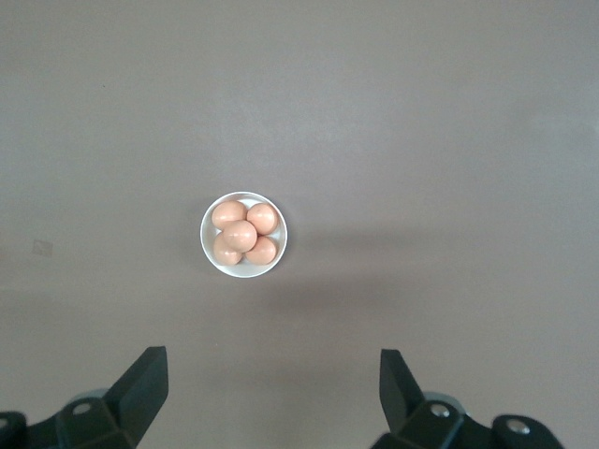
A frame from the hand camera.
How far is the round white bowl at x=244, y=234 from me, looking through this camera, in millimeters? The camera is 469mm from the round white bowl at x=244, y=234.
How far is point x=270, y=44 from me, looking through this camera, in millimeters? The camera is 507mm from point x=270, y=44.
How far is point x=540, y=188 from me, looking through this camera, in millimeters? The camera is 532mm from point x=540, y=188.
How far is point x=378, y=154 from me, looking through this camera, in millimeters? The camera is 527mm from point x=378, y=154.
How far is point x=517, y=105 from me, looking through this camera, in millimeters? The camera is 516mm from point x=517, y=105.
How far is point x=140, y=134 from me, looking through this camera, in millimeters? The camera is 524mm from point x=140, y=134.
